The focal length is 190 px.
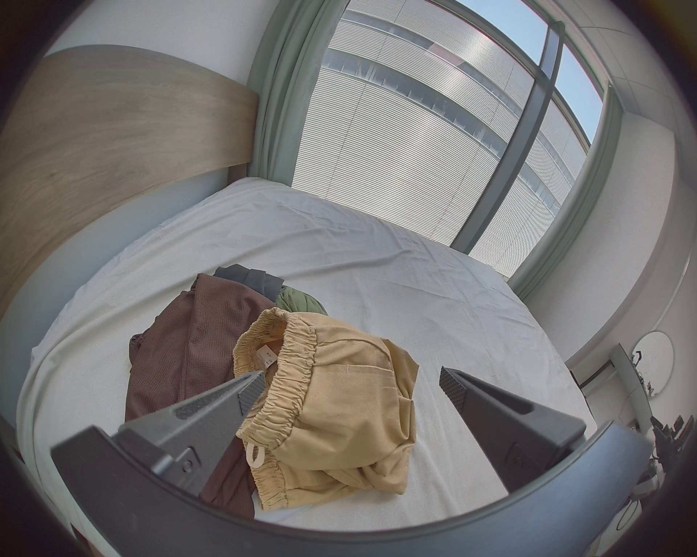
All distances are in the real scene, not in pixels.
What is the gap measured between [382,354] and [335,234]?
1.888 feet

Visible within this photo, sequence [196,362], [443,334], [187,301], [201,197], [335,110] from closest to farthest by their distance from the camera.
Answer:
1. [196,362]
2. [187,301]
3. [443,334]
4. [201,197]
5. [335,110]

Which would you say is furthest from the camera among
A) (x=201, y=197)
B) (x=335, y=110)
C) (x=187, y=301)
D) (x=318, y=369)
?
(x=335, y=110)

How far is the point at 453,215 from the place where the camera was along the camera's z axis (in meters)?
1.266

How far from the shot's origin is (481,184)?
43.93 inches

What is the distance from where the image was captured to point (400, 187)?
44.55 inches

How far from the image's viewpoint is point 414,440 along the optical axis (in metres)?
0.180

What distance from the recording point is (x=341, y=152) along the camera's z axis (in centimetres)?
98.7

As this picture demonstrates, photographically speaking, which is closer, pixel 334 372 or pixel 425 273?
pixel 334 372

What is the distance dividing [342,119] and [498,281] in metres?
1.484

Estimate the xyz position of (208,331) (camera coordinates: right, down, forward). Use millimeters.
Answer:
(-191, 72, 216)

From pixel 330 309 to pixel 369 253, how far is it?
1.088 ft

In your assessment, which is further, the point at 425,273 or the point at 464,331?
the point at 425,273

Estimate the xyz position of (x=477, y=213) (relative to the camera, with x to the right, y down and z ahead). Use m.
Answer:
(0.989, -0.508, 1.216)

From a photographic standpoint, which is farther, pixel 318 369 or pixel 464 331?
pixel 464 331

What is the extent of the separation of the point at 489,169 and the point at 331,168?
1.146m

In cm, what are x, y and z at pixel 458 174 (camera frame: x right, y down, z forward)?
(76.2, -72.7, 107.6)

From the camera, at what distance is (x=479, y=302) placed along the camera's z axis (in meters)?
0.717

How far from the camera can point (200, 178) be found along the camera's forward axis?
1.824 ft

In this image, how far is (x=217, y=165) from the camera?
0.612m

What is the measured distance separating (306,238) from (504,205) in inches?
57.79

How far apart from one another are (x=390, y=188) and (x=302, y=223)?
740mm

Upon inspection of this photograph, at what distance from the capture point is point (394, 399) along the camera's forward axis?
0.638 ft
